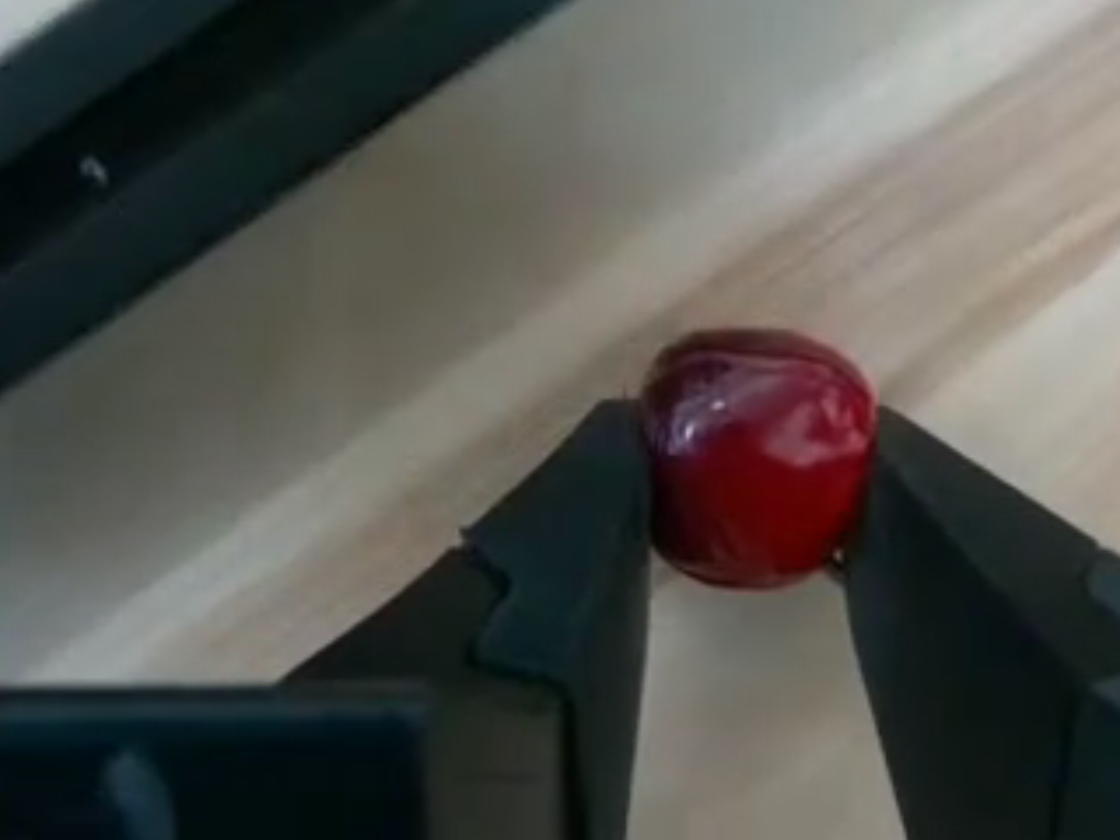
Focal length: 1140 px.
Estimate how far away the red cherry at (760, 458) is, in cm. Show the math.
Physical size ≈ 1.8 cm
Edge pixels: (652, 458), (869, 458)
Size in pixels = 869 − 652 = 217 px
Distance from the camera = focal length × physical size / size in pixels = 1140 × 1.8 / 217 = 9.5 cm
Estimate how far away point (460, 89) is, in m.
0.109
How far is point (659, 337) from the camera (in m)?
0.114
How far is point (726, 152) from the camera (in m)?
0.113
